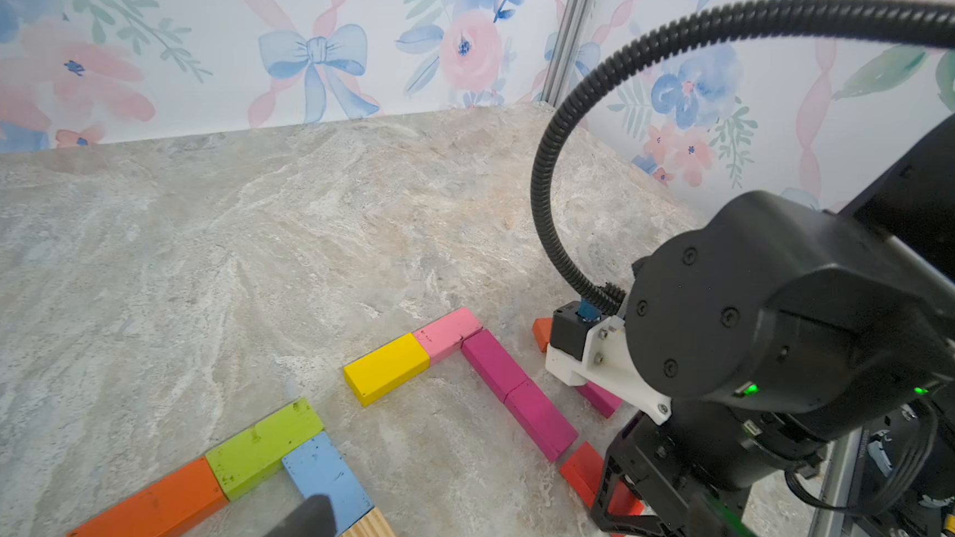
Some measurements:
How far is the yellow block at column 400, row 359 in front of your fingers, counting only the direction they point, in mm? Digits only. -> 178
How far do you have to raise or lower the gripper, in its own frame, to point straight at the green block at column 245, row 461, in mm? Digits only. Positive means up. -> -95
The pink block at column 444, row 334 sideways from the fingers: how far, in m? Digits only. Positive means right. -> -0.058
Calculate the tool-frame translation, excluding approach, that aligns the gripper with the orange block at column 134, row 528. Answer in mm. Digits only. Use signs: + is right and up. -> [-196, -99]
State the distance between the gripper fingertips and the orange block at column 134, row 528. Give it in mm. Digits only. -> 227
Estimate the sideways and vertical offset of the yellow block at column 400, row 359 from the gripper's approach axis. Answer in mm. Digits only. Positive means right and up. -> [-88, -85]
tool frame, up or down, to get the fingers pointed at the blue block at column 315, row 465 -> down
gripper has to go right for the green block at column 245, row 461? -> no
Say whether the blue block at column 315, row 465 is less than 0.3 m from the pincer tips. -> yes
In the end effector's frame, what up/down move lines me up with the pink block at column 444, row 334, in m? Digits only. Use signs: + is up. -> -0.083
